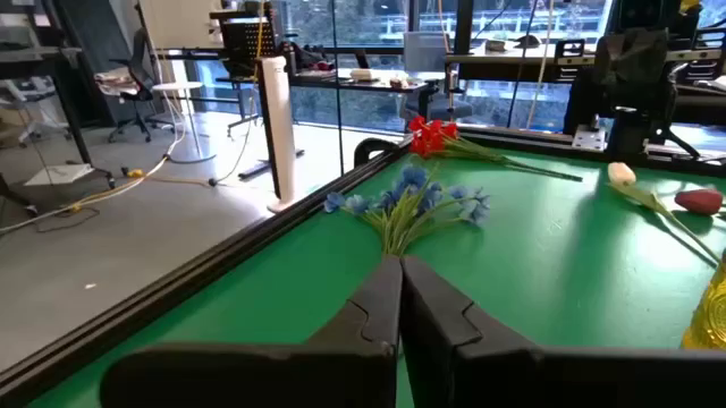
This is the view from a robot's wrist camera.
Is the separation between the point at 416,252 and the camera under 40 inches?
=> Yes
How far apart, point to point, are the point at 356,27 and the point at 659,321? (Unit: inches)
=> 151.3 inches
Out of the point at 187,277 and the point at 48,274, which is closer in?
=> The point at 187,277
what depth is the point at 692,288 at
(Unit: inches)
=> 13.6 inches
